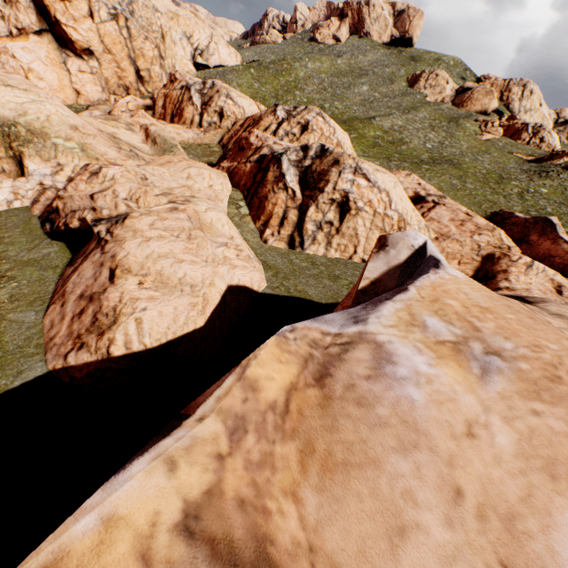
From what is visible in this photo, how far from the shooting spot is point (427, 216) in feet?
75.8

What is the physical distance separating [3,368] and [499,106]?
106 metres

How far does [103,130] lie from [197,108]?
60.2 feet

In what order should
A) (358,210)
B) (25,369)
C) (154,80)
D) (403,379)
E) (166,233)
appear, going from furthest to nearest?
1. (154,80)
2. (358,210)
3. (166,233)
4. (25,369)
5. (403,379)

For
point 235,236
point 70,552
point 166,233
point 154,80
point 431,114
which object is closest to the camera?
point 70,552

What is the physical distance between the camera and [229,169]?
24.1 meters

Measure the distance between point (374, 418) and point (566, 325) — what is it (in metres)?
5.76

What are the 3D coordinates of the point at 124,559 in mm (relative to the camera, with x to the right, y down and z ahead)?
(-918, 1588, 1637)

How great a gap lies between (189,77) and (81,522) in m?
55.3

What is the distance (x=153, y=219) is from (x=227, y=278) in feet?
15.1

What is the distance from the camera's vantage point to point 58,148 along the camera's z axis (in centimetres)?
1877

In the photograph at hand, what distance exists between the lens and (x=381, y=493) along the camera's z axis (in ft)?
9.86

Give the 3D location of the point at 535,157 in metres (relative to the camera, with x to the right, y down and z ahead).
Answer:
(44.55, -22.39, 50.28)

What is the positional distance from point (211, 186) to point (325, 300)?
1221cm

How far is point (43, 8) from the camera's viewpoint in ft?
134

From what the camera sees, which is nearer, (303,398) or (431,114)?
(303,398)

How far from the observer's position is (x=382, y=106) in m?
64.4

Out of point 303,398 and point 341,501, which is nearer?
point 341,501

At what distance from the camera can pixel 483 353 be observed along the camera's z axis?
4.60 m

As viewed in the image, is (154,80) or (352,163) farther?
(154,80)

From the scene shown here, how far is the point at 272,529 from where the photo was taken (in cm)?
241

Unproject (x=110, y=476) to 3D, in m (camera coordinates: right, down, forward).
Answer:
(-4.57, 5.06, 7.48)

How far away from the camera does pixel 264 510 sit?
2.53 metres
